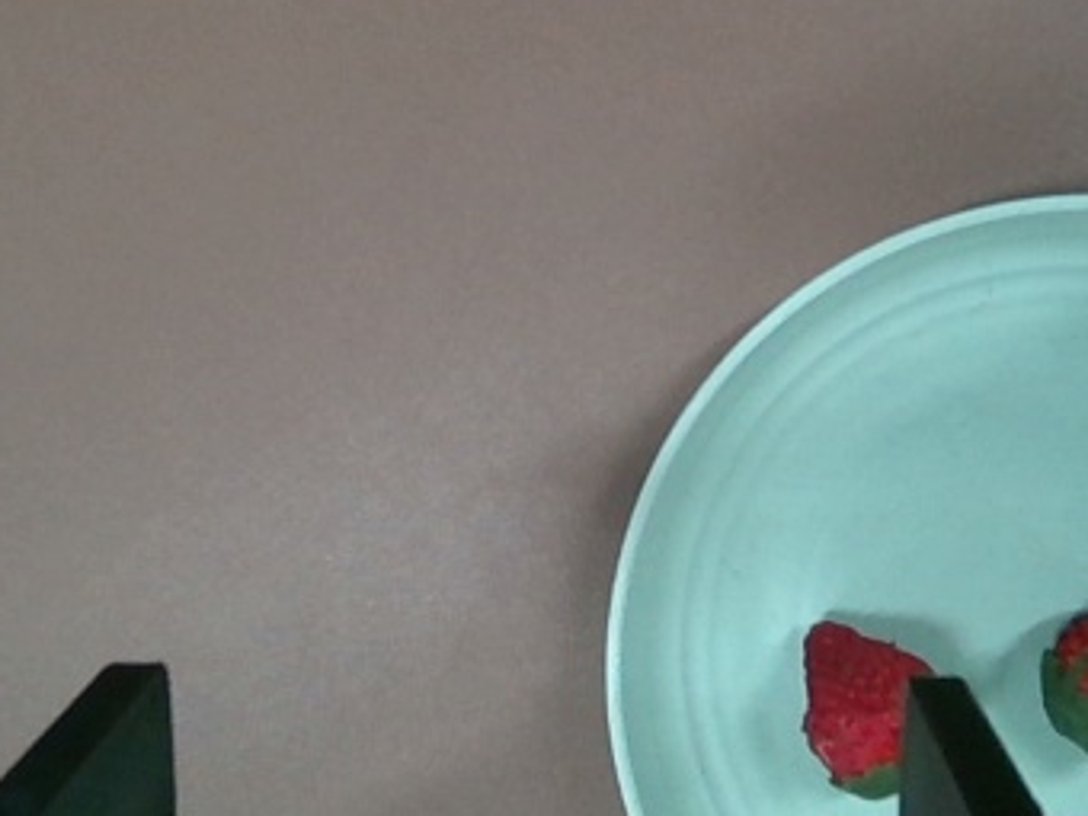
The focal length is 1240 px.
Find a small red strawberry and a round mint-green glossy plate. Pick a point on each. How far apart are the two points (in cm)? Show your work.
Small red strawberry: at (859, 676), depth ≈ 25.6 cm
Round mint-green glossy plate: at (1044, 408), depth ≈ 27.2 cm
Gap in the image plane ≈ 6.9 cm
Depth gap = 27.2 - 25.6 = 1.6 cm
Straight-line distance = sqrt(gap in the image plane^2 + depth gap^2) = sqrt(6.9^2 + 1.6^2) = 7.1 cm
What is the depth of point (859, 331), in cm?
27.0
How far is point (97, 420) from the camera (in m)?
0.309
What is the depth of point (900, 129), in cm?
28.4
